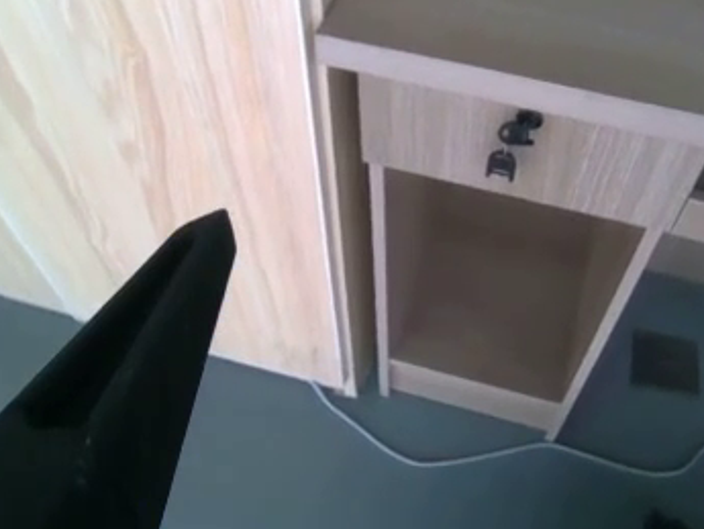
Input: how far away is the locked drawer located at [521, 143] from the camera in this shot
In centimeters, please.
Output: roughly 51.1 cm
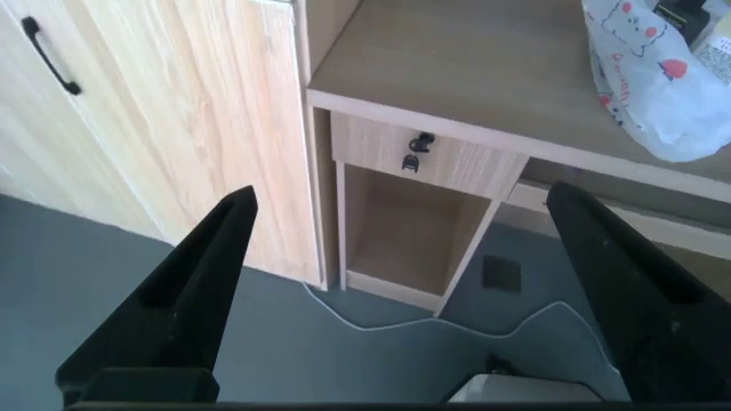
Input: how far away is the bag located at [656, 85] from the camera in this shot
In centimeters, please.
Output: roughly 42.4 cm
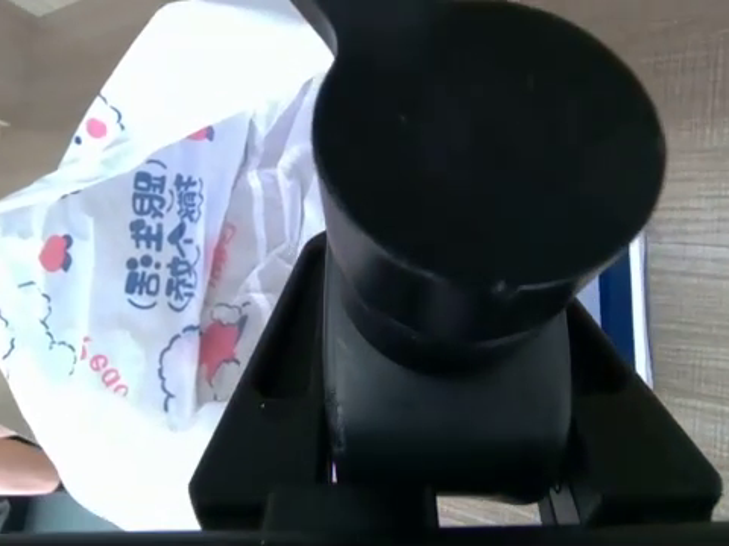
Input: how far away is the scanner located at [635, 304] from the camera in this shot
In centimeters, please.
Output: roughly 21.8 cm
